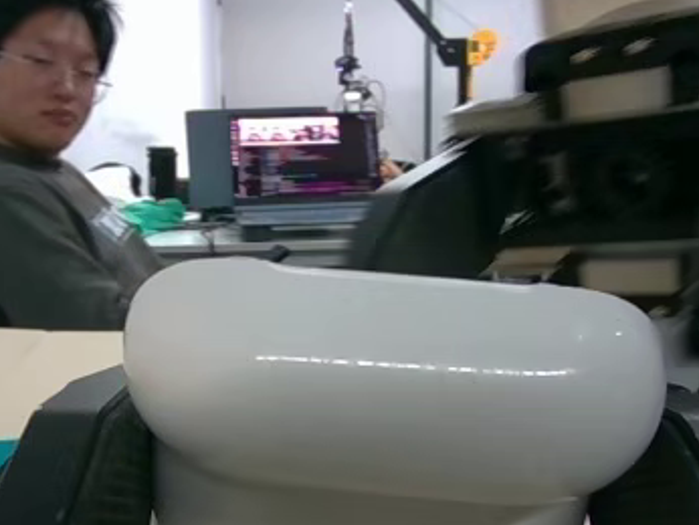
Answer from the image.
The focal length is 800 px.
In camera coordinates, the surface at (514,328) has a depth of 8cm.
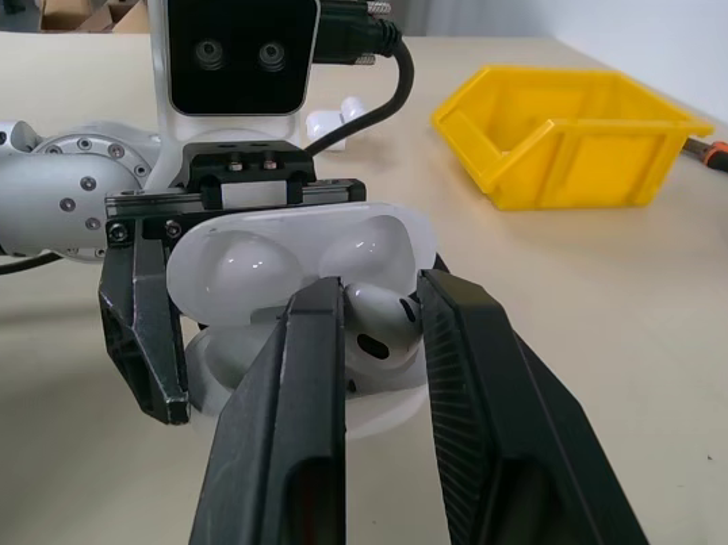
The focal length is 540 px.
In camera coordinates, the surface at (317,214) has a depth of 11cm.
